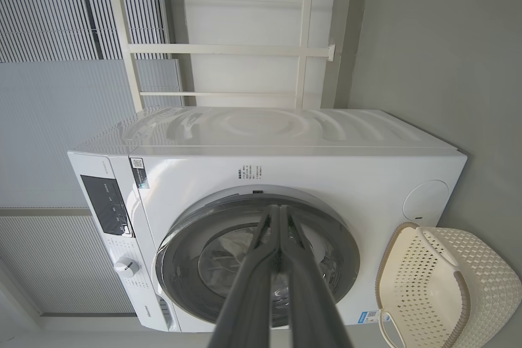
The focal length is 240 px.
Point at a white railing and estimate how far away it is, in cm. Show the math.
Pixel: (299, 51)
Edge pixels: (122, 55), (333, 55)
Size in pixels = 333 - 122 = 211 px
Physical size ~ 85.9 cm
Distance = focal length * physical size / size in pixels = 240 * 85.9 / 211 = 97.7 cm
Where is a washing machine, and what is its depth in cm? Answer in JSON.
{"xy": [185, 170], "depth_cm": 44.1}
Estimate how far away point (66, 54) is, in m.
0.975
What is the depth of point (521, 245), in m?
0.378
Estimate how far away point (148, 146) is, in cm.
45.9
